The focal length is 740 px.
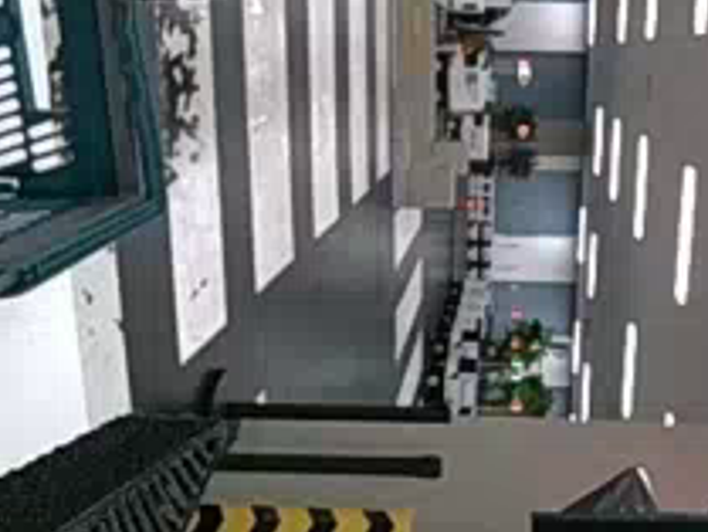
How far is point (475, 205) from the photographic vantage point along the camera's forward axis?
12477 mm

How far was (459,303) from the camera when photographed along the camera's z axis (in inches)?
458.61

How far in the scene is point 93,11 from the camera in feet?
1.335

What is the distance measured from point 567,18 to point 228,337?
10.217 meters

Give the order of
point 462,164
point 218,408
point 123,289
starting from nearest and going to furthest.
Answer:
point 123,289 → point 218,408 → point 462,164

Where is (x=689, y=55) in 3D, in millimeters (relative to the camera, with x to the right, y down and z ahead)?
(2979, -1875, 6027)

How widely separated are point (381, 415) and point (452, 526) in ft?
1.685

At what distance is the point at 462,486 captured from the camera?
2.714m

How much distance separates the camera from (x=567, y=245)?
12059mm

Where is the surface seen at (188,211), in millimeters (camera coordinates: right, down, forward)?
(-545, -191, 2644)

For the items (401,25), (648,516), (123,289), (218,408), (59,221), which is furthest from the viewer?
(401,25)

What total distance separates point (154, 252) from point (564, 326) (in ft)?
35.359

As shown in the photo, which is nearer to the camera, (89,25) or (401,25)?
(89,25)

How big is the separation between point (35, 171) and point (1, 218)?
50 millimetres

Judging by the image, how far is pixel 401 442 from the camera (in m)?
3.068

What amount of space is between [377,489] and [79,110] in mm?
2471

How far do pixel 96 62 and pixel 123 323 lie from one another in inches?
77.22

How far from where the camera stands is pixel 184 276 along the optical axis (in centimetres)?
266.0

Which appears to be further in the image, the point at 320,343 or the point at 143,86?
the point at 320,343

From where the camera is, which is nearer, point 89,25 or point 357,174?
point 89,25

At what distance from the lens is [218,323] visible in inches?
116.85

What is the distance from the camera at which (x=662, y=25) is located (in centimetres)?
715.0

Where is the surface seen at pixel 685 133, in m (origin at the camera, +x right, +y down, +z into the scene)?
(2.997, -1.191, 6.182)
